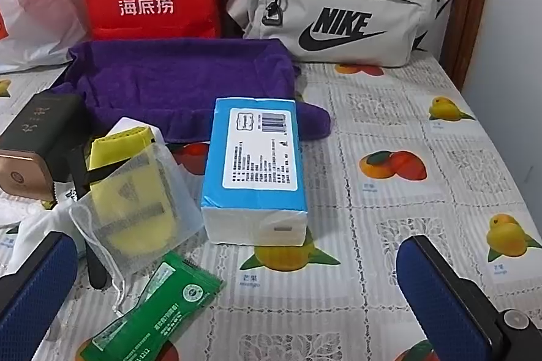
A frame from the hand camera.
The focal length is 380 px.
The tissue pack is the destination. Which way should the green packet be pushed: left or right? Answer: right
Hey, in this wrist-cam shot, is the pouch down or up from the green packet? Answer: up
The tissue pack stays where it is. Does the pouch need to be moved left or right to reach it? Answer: right
